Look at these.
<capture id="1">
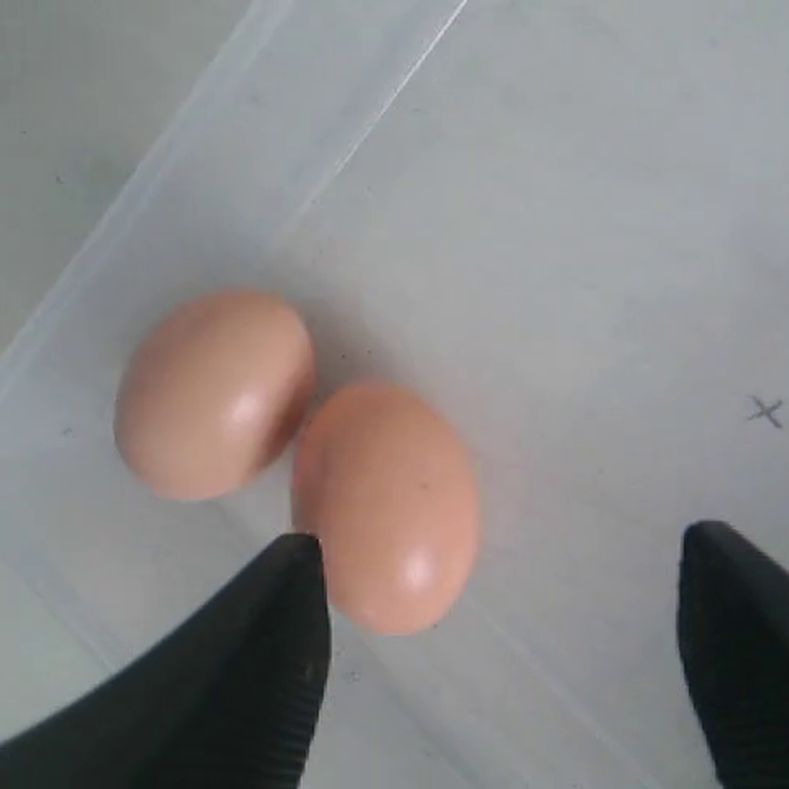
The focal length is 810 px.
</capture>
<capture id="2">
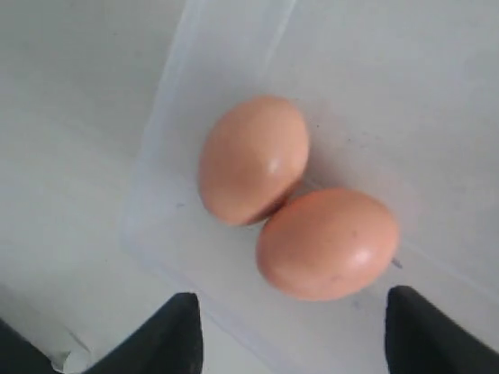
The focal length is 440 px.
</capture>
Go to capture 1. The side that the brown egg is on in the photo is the left.
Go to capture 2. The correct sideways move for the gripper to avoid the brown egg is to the left.
